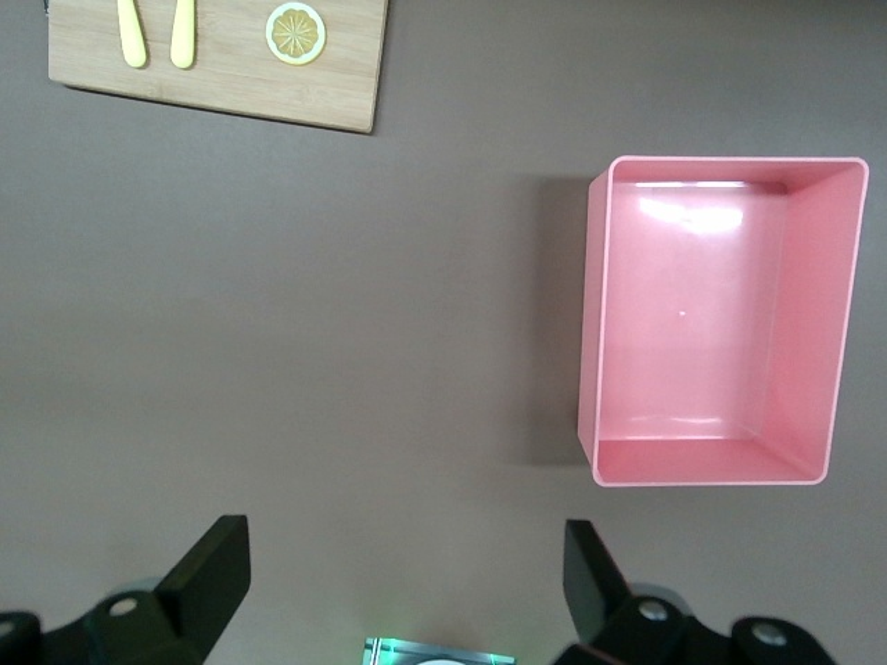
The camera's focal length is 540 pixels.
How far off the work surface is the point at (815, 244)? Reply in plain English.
Its height is 2.1 inches.
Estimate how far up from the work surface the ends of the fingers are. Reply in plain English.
The tips are 17.8 inches up.
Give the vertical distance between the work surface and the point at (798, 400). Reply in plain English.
It's 2.3 inches up.
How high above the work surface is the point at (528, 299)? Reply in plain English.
It's 0.0 inches up.
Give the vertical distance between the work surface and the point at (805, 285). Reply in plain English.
It's 1.8 inches up.
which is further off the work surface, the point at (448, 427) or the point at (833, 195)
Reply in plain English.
The point at (833, 195) is higher.
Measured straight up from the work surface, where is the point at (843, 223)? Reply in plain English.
It's 3.4 inches up.
